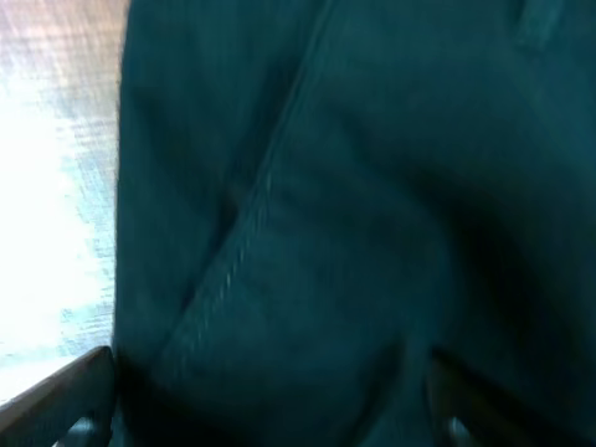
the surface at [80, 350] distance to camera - 0.11m
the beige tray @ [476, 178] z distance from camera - Can't see any beige tray
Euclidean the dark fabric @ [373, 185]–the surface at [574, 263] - 0.07m
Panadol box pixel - Not in the image
